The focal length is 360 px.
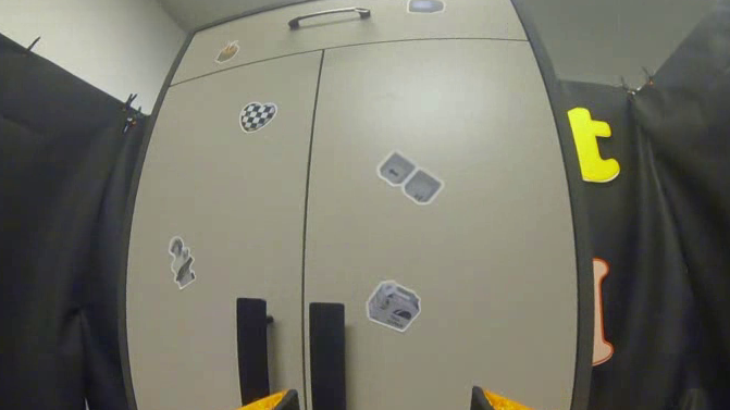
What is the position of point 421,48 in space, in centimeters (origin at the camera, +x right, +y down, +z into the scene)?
(6.3, -21.4, 37.4)

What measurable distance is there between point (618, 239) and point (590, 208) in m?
0.123

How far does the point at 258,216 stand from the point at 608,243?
831 millimetres

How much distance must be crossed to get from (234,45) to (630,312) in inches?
41.69

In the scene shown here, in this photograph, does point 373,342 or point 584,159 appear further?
point 584,159

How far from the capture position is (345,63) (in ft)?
1.271

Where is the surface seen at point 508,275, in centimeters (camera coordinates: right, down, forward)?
(12.2, 6.6, 27.0)

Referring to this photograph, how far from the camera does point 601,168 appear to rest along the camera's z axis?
797mm

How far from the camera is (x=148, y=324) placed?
32.9cm

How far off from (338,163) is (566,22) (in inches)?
62.73

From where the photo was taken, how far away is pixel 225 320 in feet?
1.019

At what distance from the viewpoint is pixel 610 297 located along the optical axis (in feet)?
2.241

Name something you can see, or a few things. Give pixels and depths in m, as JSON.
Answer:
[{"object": "pale grey double-door shoe cabinet", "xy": [442, 284], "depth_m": 0.281}]

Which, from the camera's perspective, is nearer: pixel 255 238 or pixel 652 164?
pixel 255 238

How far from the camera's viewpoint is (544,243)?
0.891ft

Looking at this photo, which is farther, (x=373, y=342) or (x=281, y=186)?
(x=281, y=186)

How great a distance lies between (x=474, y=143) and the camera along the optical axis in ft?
1.040

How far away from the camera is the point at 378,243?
12.01 inches
